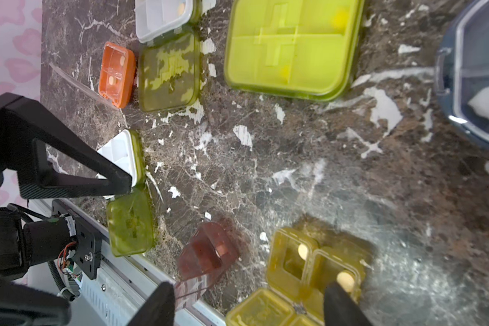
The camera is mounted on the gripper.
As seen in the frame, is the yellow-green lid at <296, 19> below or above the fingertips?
The yellow-green lid at <296, 19> appears above the fingertips in the frame.
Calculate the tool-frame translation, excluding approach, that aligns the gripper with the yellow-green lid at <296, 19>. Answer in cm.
It's 3.0 cm right and 8.3 cm up in the gripper's frame.
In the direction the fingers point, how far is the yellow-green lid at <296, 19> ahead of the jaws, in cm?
Approx. 11.6 cm.
